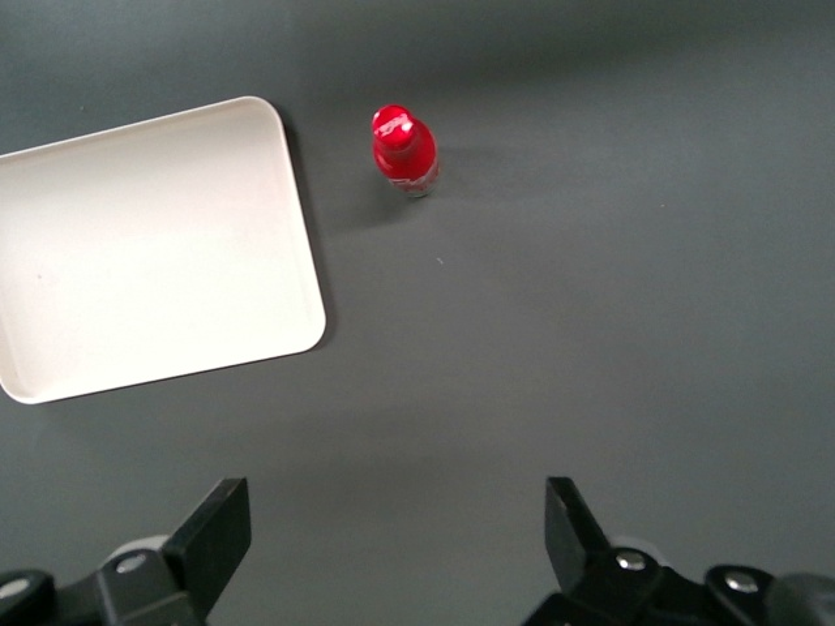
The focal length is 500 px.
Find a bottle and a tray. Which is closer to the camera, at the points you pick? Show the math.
Bottle: at (405, 149), depth ~ 35.7 cm
Tray: at (158, 261), depth ~ 53.9 cm
Compare the depths: 35.7 < 53.9
Answer: bottle
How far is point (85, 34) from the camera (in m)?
0.52
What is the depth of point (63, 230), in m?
0.54
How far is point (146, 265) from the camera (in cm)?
54.1
